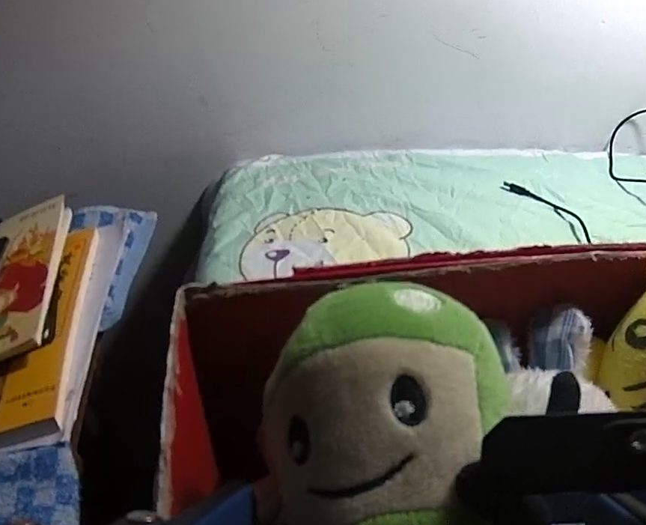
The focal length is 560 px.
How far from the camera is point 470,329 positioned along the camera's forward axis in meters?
0.151

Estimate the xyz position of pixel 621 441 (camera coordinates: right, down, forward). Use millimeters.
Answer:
(57, 34, 92)

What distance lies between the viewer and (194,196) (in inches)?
26.39

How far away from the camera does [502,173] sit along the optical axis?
59.4 centimetres

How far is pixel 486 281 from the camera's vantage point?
240 millimetres

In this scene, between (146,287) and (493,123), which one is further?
(146,287)

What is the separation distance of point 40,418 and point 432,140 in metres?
0.512

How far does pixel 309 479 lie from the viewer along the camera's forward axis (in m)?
0.137

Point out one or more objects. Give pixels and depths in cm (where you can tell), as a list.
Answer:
- red cardboard box [409,276]
- bear-print quilt [445,199]: 54.9 cm

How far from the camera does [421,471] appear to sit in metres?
0.124

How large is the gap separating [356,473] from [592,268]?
17.2 centimetres

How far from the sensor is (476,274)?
0.238 meters

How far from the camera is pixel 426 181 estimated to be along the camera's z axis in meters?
0.580

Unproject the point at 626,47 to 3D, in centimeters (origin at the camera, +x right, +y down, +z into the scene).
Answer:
(35.5, -28.2, 57.9)

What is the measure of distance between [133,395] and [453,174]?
57.3cm

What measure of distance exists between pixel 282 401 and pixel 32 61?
1.927 feet

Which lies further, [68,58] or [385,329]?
[68,58]
